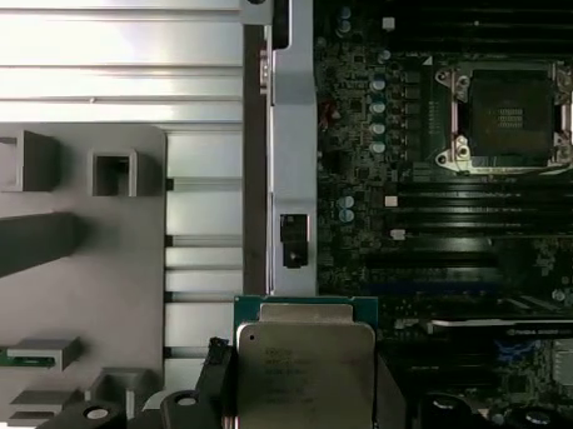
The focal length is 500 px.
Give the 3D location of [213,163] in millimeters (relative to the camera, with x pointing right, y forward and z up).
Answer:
(-51, 345, 36)

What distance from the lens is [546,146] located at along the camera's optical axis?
1.101 ft

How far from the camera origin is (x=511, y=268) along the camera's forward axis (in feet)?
1.123

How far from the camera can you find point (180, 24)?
339 mm

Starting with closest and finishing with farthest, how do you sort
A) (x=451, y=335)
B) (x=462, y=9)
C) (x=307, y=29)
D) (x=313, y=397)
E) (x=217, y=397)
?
(x=217, y=397) → (x=313, y=397) → (x=307, y=29) → (x=451, y=335) → (x=462, y=9)

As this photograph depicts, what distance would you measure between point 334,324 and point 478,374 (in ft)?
0.763

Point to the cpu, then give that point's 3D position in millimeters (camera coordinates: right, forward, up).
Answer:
(305, 385), at (6, 153, -52)

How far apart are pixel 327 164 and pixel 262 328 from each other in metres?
0.192

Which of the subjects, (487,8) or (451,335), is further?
(487,8)

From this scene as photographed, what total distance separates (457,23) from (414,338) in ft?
0.705

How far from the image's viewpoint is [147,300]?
0.345 meters

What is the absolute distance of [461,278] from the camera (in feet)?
1.114

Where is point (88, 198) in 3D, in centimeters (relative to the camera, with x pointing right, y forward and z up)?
(-13.7, 33.9, 1.1)

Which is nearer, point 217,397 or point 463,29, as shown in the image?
point 217,397

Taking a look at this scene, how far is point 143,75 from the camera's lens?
1.114 ft

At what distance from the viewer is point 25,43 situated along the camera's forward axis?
0.335 m

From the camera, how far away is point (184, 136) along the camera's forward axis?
343 mm

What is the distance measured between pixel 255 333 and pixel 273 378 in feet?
0.049
